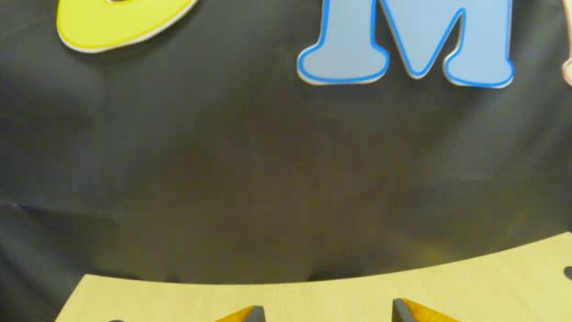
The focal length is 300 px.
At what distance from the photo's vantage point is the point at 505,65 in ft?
1.032

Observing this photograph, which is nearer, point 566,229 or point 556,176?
point 556,176

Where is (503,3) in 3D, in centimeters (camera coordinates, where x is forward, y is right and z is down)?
(28.5, 30.6, -27.4)

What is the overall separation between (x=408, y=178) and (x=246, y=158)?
0.699 feet

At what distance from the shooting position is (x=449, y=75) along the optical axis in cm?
32.1

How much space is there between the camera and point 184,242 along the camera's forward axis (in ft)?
1.291

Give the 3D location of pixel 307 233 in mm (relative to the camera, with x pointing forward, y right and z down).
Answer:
(394, 28, 114)

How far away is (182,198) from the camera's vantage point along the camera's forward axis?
371 millimetres

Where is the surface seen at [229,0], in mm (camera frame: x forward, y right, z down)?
(304, -74, -218)

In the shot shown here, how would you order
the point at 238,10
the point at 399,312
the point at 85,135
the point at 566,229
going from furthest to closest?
the point at 566,229 > the point at 85,135 > the point at 238,10 > the point at 399,312

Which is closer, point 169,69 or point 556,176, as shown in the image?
point 169,69

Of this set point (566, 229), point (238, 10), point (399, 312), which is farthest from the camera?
point (566, 229)

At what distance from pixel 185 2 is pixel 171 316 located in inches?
19.51

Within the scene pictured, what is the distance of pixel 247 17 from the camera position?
0.308 meters

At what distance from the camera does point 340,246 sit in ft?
1.326

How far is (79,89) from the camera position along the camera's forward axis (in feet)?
1.091

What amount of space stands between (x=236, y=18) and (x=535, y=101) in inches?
17.87

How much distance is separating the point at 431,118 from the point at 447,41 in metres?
0.121

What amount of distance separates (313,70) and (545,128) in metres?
0.395

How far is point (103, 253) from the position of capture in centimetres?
40.0

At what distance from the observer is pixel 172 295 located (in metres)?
0.419

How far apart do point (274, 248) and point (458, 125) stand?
32.1cm
